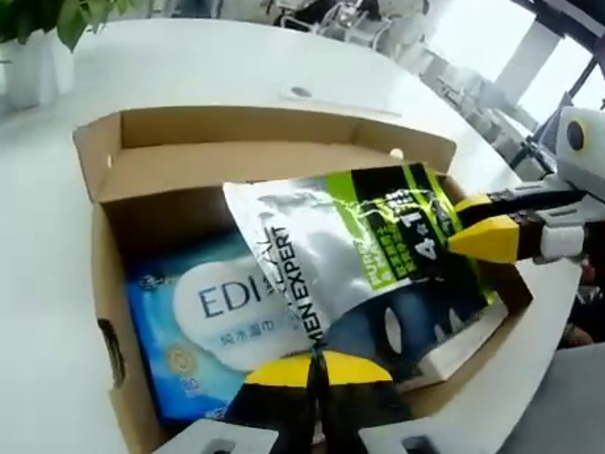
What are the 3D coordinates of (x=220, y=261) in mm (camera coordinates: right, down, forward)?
(-52, 21, 171)

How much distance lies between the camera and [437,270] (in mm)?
160

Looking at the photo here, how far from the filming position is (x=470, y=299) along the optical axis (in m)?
0.163

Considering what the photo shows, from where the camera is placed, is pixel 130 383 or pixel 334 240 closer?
pixel 130 383

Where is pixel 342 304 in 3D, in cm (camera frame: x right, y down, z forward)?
(1.9, 3.8, 13.2)

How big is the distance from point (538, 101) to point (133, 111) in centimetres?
505.9

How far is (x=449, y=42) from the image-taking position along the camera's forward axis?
3.810 meters

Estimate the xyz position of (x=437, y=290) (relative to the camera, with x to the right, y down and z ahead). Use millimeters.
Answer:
(83, 39, 155)

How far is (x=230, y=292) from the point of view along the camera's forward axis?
0.162m

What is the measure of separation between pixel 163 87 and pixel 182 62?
0.121 metres

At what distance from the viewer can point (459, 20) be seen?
3.525m

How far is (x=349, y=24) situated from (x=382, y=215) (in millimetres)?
3335

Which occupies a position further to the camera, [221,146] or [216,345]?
[221,146]

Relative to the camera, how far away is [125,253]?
14.4 cm

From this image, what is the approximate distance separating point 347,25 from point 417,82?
2.404 metres

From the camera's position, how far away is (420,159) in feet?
0.929

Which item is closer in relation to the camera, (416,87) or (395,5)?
(416,87)

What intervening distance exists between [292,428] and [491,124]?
9.259ft

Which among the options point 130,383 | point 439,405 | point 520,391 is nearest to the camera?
point 130,383

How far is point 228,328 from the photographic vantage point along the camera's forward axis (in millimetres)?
151

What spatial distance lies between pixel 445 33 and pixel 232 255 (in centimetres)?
584.8

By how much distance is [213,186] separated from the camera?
0.147 metres

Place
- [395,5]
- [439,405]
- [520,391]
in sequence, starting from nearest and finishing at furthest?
[439,405], [520,391], [395,5]
